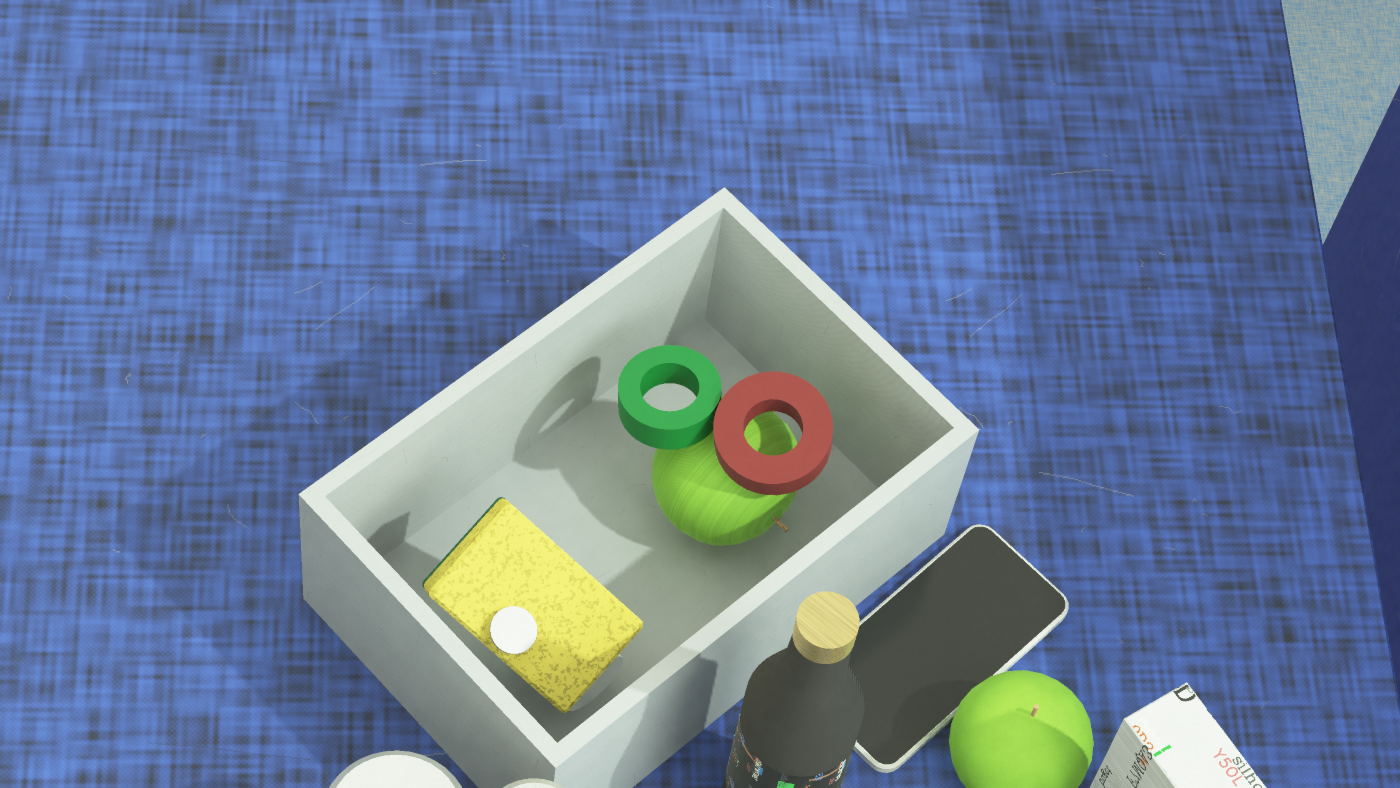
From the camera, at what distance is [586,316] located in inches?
66.68

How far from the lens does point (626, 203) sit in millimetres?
1864

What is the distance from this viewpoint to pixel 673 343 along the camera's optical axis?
1.81 meters

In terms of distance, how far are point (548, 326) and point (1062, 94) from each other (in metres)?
0.43

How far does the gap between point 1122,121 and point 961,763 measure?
18.48 inches

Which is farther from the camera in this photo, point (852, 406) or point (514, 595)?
point (852, 406)

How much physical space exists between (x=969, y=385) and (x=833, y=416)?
9.8 cm

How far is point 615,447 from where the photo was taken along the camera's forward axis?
1.78 meters

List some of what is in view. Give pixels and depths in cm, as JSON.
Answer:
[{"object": "sponge", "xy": [543, 589], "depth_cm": 162.8}, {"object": "phone", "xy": [946, 641], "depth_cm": 172.7}]

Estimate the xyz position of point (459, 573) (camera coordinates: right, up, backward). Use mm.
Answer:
(-124, -93, -1619)

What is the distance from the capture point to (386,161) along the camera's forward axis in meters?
1.86

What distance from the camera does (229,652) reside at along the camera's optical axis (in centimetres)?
169.5

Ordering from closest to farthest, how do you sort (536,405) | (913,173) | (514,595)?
(514,595) → (536,405) → (913,173)

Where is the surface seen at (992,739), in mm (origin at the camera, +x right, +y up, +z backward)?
(153, -181, -1638)

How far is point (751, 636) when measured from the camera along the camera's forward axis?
1.63m

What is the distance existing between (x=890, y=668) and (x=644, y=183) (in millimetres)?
346

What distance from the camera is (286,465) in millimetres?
1755

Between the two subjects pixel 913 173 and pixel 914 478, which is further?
pixel 913 173
